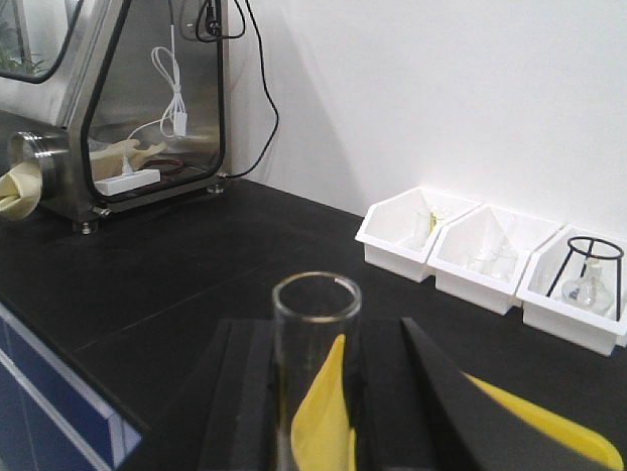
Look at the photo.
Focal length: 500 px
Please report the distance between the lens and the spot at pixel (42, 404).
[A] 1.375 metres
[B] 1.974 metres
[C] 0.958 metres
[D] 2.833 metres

C

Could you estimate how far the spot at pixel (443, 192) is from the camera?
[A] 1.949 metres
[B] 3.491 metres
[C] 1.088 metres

C

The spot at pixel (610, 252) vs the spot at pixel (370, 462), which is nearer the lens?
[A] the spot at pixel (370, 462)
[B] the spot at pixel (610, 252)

A

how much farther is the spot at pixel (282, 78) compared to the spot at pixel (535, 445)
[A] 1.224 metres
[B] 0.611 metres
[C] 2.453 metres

A

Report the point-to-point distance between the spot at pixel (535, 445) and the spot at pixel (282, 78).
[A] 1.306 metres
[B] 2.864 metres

A

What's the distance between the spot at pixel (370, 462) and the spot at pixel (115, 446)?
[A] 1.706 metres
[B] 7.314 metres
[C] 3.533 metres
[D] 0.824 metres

D

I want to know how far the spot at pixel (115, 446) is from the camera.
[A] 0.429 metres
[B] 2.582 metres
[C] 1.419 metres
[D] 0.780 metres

D

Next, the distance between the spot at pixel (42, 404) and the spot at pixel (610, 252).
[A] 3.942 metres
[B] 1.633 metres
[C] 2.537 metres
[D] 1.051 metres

D

